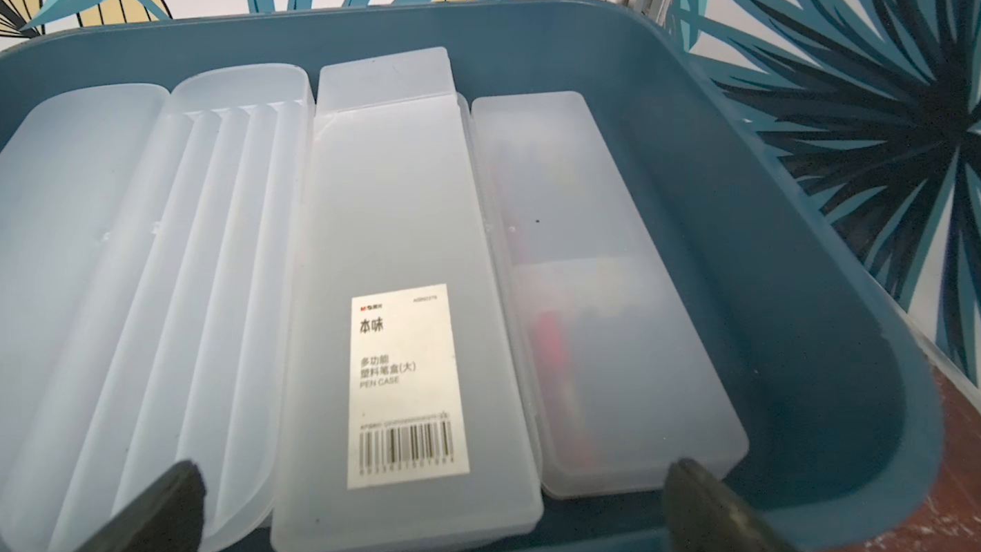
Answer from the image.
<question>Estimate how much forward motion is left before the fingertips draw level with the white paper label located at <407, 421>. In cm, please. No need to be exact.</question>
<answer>3 cm</answer>
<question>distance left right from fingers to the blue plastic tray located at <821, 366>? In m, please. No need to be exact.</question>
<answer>0.12 m to the right</answer>
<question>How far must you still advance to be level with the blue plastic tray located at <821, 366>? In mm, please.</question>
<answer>50 mm</answer>
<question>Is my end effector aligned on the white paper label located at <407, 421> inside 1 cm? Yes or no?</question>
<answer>No</answer>
